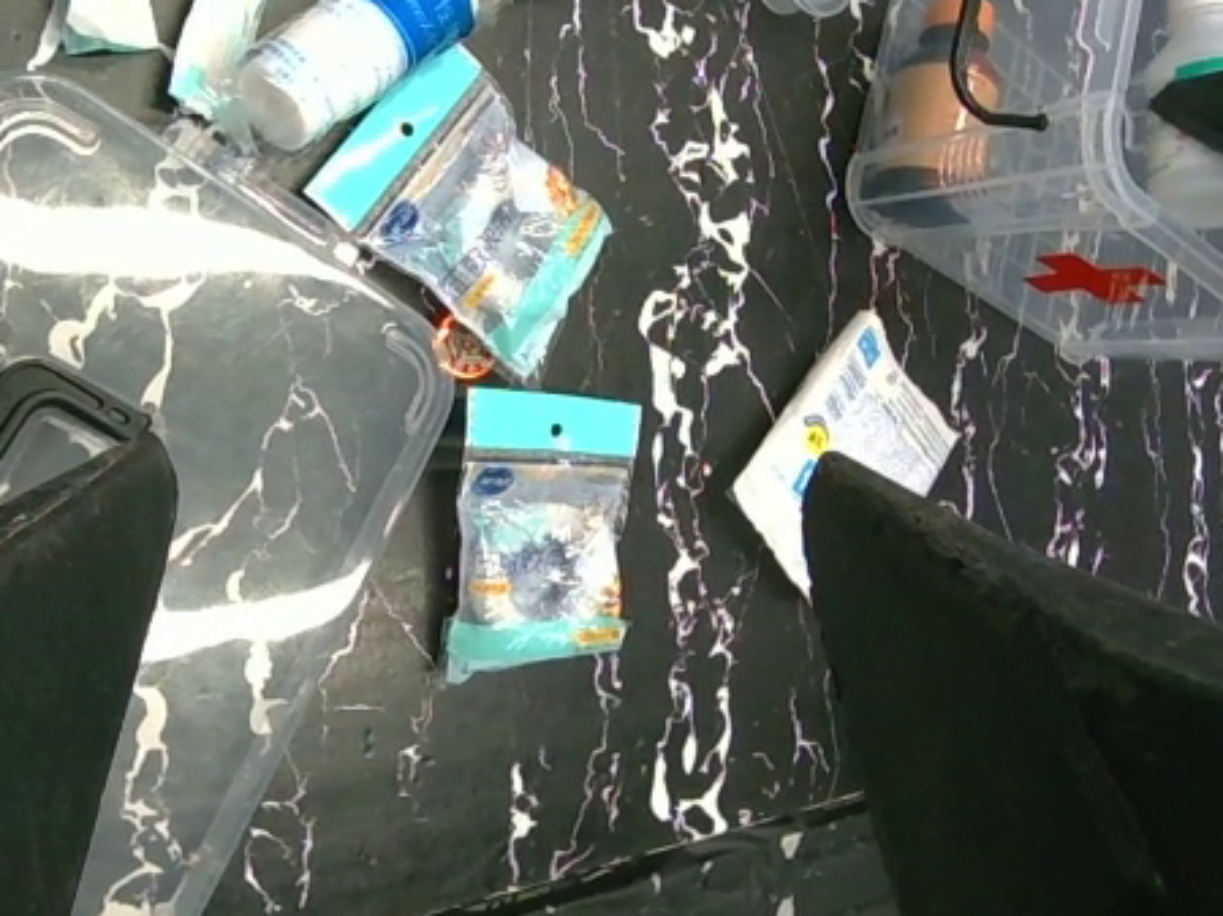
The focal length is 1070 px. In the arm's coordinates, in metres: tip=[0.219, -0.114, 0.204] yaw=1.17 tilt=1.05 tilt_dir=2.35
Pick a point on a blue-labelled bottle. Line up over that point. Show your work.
Blue-labelled bottle: pixel (316, 72)
Where the gripper would land: (133, 432)
Gap right in the image ~ 0.037 m
Gap up in the image ~ 0.102 m
Image right, in the arm's axes = (cos(yaw), sin(yaw)) = (cos(1.17), sin(1.17)) = (0.390, 0.921)
Image up, in the arm's axes = (-sin(yaw), cos(yaw)) = (-0.921, 0.390)
Move = gap right * image right + gap up * image up = 0.037 * (0.390, 0.921) + 0.102 * (-0.921, 0.390) = (-0.080, 0.074) m
Goal = tip + move = (0.219, -0.114) + (-0.080, 0.074) = (0.139, -0.040) m
Length of the move = sqrt((-0.080)**2 + 0.074**2) = 0.109 m
Lined up before the move (within 0.02 m)? 0.109 >= 0.02, so no
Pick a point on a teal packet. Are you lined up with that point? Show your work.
Teal packet: pixel (547, 452)
Where the gripper would land: (133, 432)
Gap right in the image ~ 0.135 m
Gap up in the image ~ -0.008 m
Image right, in the arm's axes = (cos(yaw), sin(yaw)) = (cos(1.17), sin(1.17)) = (0.390, 0.921)
Image up, in the arm's axes = (-sin(yaw), cos(yaw)) = (-0.921, 0.390)
Move = gap right * image right + gap up * image up = 0.135 * (0.390, 0.921) + (-0.008) * (-0.921, 0.390) = (0.060, 0.121) m
Goal = tip + move = (0.219, -0.114) + (0.060, 0.121) = (0.279, 0.007) m
Length of the move = sqrt(0.060**2 + 0.121**2) = 0.135 m
Lined up (within 0.02 m)? 0.135 >= 0.02, so no
